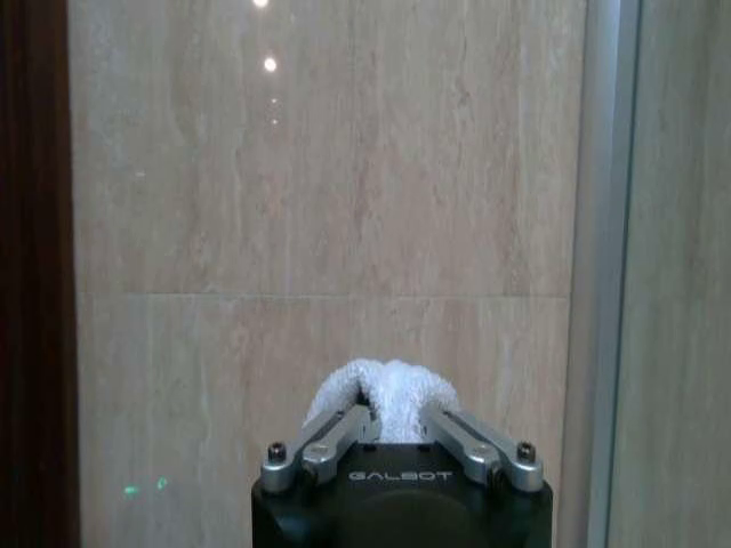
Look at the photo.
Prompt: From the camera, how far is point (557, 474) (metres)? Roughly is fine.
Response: 0.44 m

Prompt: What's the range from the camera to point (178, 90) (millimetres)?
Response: 337 mm

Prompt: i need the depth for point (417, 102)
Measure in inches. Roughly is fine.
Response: 15 in

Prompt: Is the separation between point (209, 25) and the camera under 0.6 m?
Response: yes

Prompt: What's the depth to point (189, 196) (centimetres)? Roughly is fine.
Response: 34 cm

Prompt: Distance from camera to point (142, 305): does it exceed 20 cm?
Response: yes

